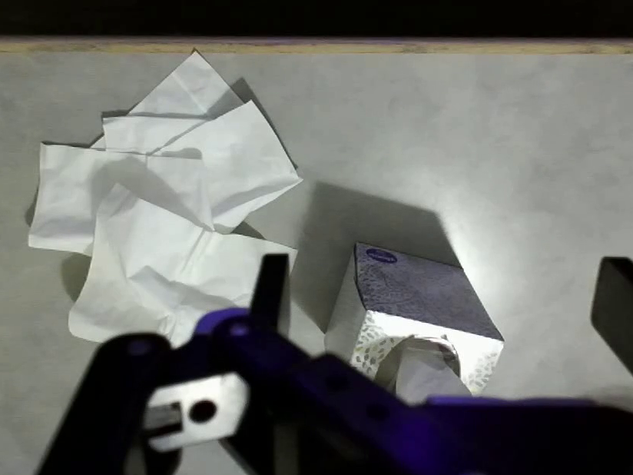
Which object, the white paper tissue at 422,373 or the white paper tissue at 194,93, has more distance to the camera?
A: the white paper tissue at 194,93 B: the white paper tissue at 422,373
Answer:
A
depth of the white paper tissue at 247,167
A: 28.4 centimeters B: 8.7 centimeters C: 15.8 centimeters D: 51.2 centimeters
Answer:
D
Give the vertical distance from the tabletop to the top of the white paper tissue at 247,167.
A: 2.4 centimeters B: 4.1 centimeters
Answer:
A
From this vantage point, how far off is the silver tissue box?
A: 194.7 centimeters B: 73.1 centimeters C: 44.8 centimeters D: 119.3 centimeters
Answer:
C
